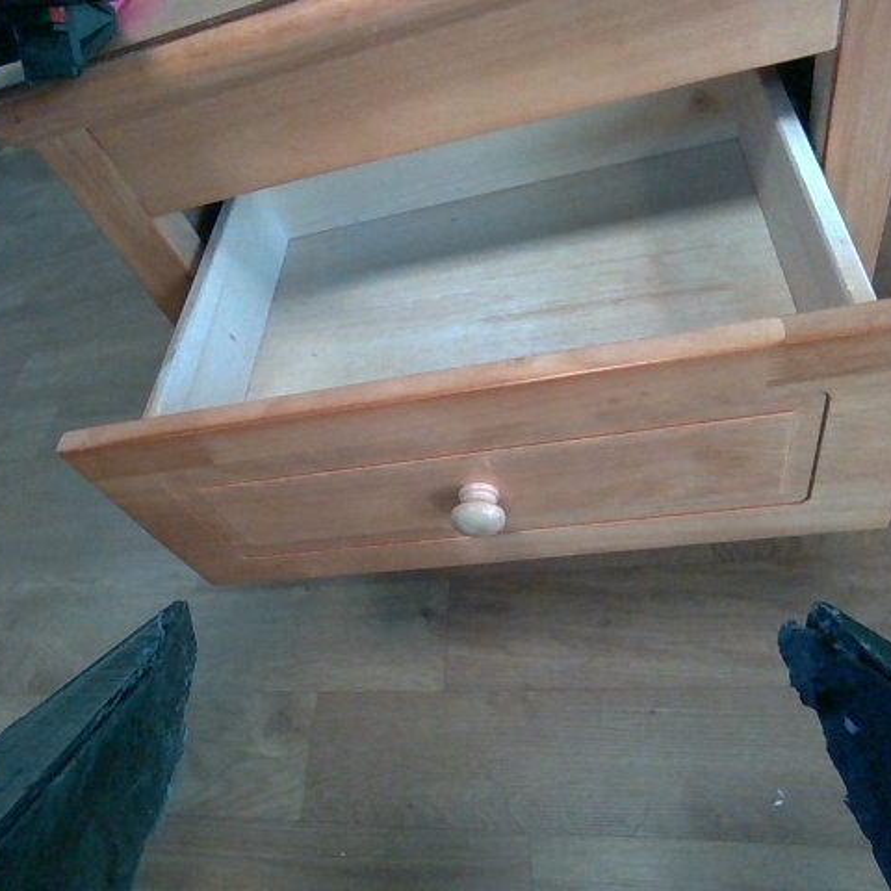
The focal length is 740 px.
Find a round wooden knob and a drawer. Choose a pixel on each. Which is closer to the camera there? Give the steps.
Round wooden knob: at (477, 518), depth: about 33.0 cm
Drawer: at (596, 329), depth: about 43.0 cm
Depths: 33.0 < 43.0
Closer: round wooden knob
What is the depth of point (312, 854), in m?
0.601
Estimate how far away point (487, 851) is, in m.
0.563
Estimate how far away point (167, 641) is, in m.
0.090
